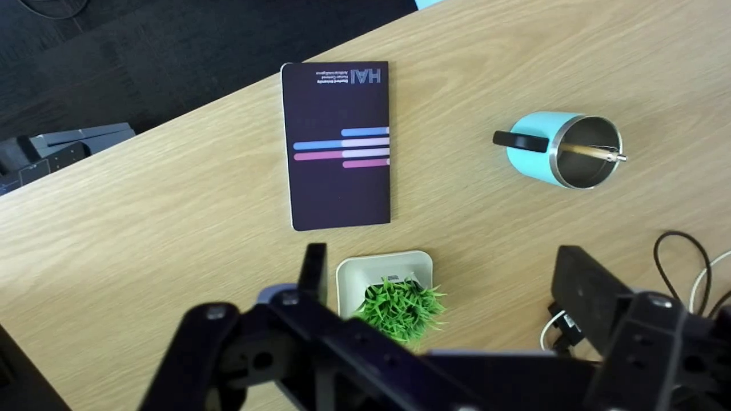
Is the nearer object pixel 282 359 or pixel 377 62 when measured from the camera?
pixel 282 359

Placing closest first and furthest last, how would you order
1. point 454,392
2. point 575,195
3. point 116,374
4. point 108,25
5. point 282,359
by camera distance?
point 454,392
point 282,359
point 116,374
point 575,195
point 108,25

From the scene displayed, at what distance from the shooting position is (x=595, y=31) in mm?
581

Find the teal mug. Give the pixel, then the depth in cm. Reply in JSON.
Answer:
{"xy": [537, 164], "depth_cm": 52.0}

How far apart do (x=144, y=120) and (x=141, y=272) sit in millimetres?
867

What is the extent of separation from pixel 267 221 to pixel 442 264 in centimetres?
26.1

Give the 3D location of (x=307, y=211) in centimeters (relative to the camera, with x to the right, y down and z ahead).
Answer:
(-7.6, 0.5, 55.1)

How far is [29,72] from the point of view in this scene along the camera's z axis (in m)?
1.168

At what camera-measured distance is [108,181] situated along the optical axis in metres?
0.508

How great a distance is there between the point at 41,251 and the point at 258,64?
0.892 meters

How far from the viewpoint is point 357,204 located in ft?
1.839

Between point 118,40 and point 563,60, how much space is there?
1173 mm

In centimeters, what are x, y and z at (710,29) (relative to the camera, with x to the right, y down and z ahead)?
(50.6, -26.1, 61.5)

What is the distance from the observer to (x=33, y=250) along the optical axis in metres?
0.512

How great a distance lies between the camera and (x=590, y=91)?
1.977ft

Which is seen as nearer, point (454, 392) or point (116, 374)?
point (454, 392)

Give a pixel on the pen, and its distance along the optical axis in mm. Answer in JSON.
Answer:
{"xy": [591, 152], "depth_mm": 505}

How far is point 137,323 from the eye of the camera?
554mm

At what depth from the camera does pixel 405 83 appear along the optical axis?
54.7cm
